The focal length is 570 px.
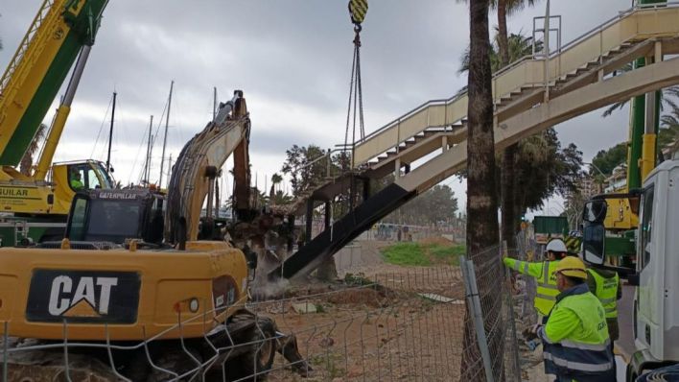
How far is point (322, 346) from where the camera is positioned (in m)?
9.43

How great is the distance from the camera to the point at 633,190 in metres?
5.48

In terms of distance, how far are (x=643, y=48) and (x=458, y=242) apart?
1510 inches

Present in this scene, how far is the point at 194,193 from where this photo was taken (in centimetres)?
780

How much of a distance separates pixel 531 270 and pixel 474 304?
10.2ft

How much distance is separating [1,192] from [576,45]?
50.5 feet

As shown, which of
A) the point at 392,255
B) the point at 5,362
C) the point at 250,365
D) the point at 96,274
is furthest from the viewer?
the point at 392,255

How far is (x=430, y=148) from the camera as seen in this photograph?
1616 cm

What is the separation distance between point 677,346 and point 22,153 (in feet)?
54.2

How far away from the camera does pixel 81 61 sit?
55.2 ft

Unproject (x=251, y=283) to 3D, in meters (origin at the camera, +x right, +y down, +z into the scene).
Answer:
(-2.59, 2.73, 16.94)

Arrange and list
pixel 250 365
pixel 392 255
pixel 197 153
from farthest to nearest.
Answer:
1. pixel 392 255
2. pixel 197 153
3. pixel 250 365

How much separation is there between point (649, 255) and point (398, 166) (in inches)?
458

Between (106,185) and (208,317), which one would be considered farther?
(106,185)

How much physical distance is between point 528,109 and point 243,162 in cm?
776

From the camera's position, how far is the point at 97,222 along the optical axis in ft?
24.8

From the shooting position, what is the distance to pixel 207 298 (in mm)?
5301

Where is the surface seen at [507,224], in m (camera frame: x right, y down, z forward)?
(5.60, 1.10, 19.08)

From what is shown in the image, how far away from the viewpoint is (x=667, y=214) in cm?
447

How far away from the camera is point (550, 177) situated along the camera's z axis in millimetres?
29625

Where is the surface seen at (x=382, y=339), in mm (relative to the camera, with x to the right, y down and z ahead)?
(744, 2582, 10000)

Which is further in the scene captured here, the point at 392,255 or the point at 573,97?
the point at 392,255

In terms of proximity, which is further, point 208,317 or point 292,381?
point 292,381
